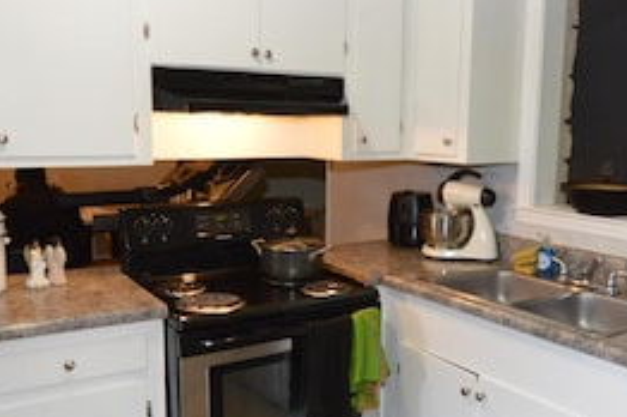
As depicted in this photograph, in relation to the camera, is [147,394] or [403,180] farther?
[403,180]

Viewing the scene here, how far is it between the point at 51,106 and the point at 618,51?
2.12 meters

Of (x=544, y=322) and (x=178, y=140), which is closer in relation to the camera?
(x=544, y=322)

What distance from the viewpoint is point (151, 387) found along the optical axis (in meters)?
2.22

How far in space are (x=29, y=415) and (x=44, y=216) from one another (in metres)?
0.80

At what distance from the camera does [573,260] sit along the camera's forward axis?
252 centimetres

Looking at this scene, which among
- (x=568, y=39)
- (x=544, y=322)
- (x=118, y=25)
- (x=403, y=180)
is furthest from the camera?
(x=403, y=180)

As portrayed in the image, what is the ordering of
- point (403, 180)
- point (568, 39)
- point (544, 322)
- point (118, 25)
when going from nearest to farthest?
1. point (544, 322)
2. point (118, 25)
3. point (568, 39)
4. point (403, 180)

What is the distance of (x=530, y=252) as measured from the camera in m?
2.60

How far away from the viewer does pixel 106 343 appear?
2.14 m

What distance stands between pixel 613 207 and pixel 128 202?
6.22ft

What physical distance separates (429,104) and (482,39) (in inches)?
13.6

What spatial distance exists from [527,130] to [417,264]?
29.5 inches

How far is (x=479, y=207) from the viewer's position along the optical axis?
8.82 ft

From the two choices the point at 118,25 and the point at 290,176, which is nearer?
the point at 118,25

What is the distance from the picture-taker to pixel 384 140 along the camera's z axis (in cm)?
285

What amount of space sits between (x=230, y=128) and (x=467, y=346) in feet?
4.43

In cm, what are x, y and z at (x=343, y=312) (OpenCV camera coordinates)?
(12, 37, 239)

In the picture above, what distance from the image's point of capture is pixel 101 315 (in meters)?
2.10

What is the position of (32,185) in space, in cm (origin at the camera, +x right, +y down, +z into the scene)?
(-101, -8, 258)

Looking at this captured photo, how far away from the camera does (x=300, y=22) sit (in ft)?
8.67

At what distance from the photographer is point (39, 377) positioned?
206cm

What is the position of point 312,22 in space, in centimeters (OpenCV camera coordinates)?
(1, -73, 266)
